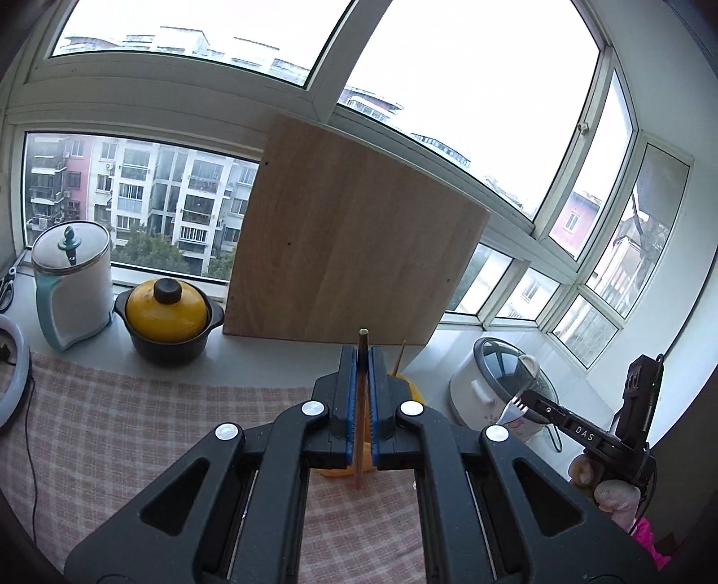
The spot at 458,168 lies at roughly 63 cm from the camera.
Between the spot at 431,382 and the spot at 329,178, the distance is 52 cm.
Of the spot at 290,342 and the spot at 195,104, the more remote from the camera is the spot at 290,342.
